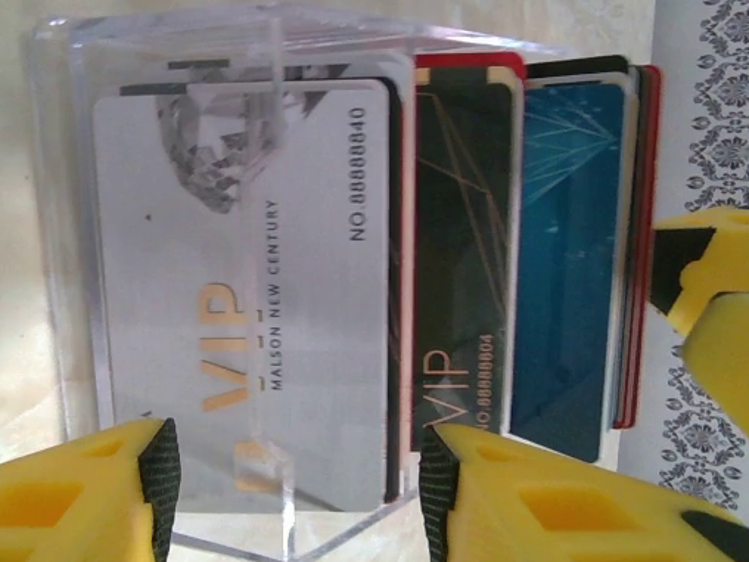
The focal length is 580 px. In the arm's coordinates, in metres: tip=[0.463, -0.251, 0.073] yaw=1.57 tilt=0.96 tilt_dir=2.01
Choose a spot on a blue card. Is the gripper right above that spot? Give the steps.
Blue card: pixel (575, 130)
Going straight down, the gripper lands at: (155, 397)
Offset right in the picture ~ 0.071 m
Offset up in the picture ~ 0.055 m
Picture right, in the arm's axes = (cos(yaw), sin(yaw)) = (cos(1.57), sin(1.57)) = (0.001, 1.000)
Picture up, in the arm's axes = (-sin(yaw), cos(yaw)) = (-1.000, 0.001)
Move = offset right * picture right + offset up * picture up = 0.071 * (0.001, 1.000) + 0.055 * (-1.000, 0.001) = (-0.055, 0.071) m
Goal = tip + move = (0.463, -0.251) + (-0.055, 0.071) = (0.408, -0.180) m
Distance to move = sqrt((-0.055)**2 + 0.071**2) = 0.090 m
Lined up (within 0.02 m)? 0.090 >= 0.02, so no
